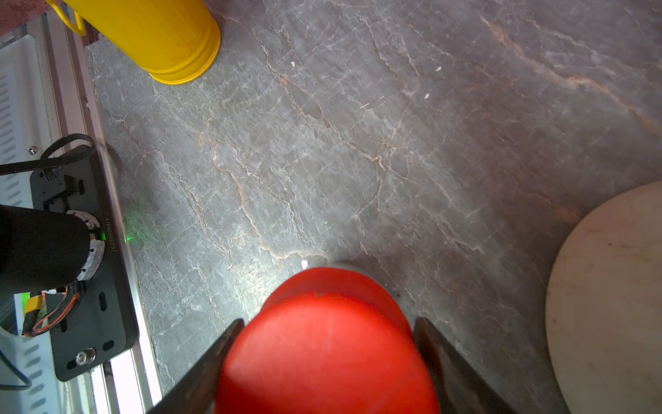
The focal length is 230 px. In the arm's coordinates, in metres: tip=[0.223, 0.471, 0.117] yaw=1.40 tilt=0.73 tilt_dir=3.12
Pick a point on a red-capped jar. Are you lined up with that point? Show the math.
Red-capped jar: at (323, 361)
Going straight down, the gripper lands at: (328, 335)
Offset right in the image: about 0.003 m
Offset up in the image: about 0.001 m
Image right, in the arm's axes = (cos(yaw), sin(yaw)) = (cos(1.40), sin(1.40)) = (0.170, 0.985)
Image up, in the arm's axes = (-sin(yaw), cos(yaw)) = (-0.985, 0.170)
Move = offset right * image right + offset up * image up = 0.003 * (0.170, 0.985) + 0.001 * (-0.985, 0.170) = (0.000, 0.003) m
New position = tip + move = (0.223, 0.471) + (0.000, 0.003) = (0.223, 0.474) m
Length of the move = sqrt(0.000^2 + 0.003^2) = 0.003 m
Lined up (within 0.02 m)? 0.003 < 0.02, so yes
